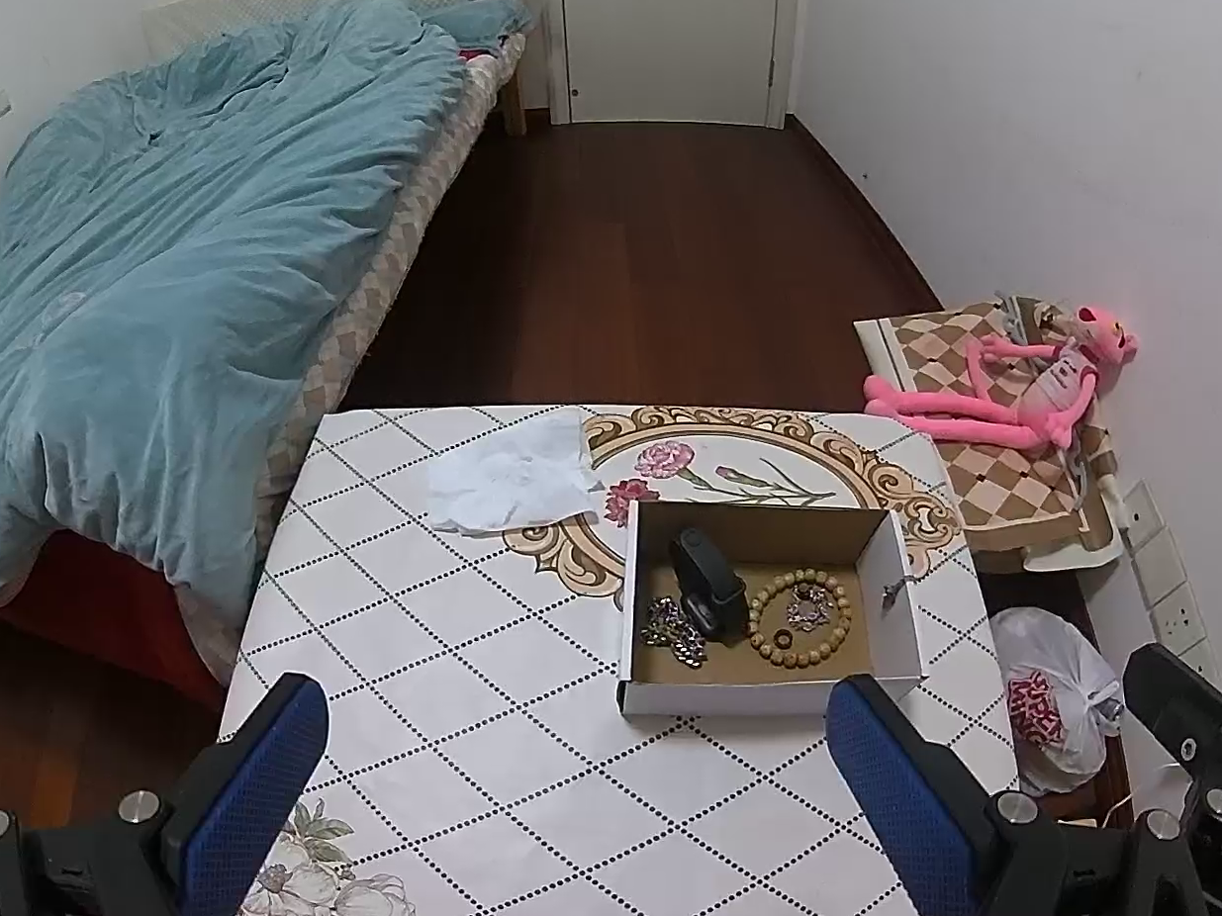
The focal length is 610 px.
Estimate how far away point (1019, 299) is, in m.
0.816
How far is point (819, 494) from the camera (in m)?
0.456
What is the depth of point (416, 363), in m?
1.226
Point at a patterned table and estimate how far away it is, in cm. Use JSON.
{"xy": [471, 770], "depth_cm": 34.8}
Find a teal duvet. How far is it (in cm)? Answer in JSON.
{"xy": [125, 324], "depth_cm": 38.8}
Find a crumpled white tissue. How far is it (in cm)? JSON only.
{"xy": [516, 483], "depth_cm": 46.5}
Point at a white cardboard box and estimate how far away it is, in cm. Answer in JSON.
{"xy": [728, 700], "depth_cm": 32.7}
